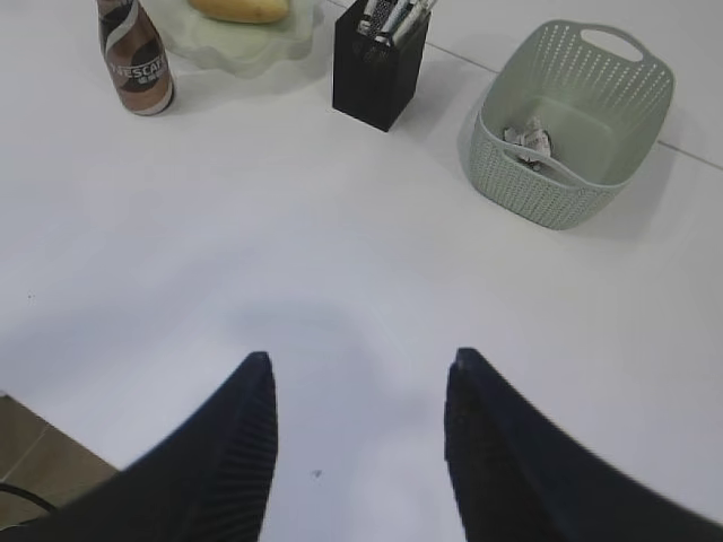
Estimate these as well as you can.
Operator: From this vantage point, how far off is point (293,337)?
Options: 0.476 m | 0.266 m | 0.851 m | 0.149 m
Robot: 0.476 m
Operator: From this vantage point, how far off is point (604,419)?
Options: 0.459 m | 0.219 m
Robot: 0.459 m
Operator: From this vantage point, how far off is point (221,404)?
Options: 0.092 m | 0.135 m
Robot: 0.092 m
